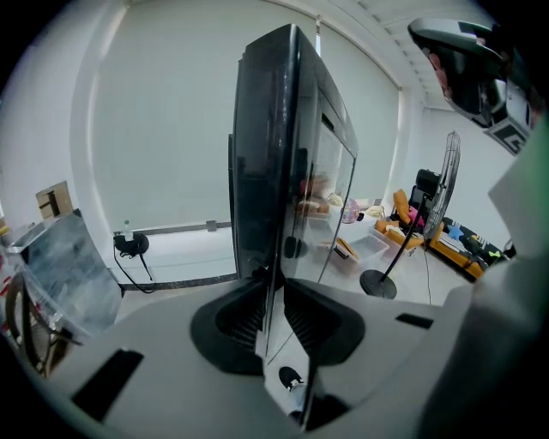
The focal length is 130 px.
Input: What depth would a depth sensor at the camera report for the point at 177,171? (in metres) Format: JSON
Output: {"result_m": 0.711}
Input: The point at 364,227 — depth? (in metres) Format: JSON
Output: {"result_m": 1.442}
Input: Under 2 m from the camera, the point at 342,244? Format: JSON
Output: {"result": true}
